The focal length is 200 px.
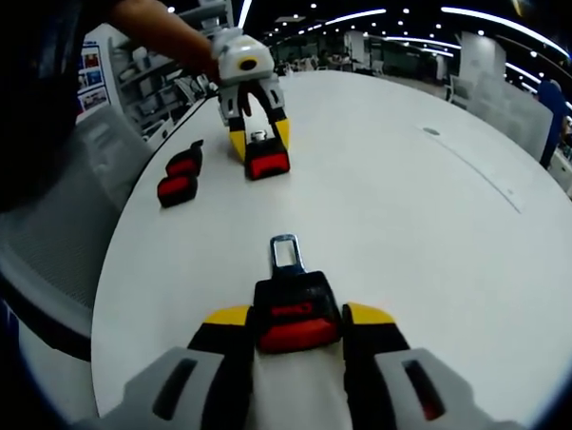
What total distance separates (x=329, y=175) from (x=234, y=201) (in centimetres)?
11.3

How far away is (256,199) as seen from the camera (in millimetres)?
212

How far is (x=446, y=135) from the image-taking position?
314 mm

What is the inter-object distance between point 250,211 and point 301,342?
0.445 ft

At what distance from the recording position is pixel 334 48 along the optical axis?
4352 millimetres

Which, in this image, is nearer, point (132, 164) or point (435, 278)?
point (435, 278)

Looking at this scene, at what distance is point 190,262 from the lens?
0.162 m

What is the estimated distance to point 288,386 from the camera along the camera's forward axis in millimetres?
87

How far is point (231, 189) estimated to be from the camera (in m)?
0.231

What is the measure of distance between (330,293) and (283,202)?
0.113 metres

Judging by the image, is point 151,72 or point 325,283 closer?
point 325,283

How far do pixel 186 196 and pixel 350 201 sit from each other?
18.5cm

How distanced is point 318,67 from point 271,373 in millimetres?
5883

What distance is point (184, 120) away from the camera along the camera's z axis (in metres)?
0.575

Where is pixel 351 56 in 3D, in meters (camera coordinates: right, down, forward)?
(1.754, -4.397, 4.052)

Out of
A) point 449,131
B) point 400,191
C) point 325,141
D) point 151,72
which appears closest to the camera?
point 400,191

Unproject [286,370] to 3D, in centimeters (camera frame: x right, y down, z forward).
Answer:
(0.0, 9.4, 9.5)

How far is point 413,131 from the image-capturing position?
1.048 ft

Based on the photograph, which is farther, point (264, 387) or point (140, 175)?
point (140, 175)

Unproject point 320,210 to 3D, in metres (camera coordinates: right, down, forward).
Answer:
(0.033, -0.004, 0.189)

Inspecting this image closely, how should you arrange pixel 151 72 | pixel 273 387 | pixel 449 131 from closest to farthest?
pixel 273 387 < pixel 449 131 < pixel 151 72

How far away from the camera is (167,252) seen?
0.172 m

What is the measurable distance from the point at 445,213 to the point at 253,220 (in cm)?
20.3
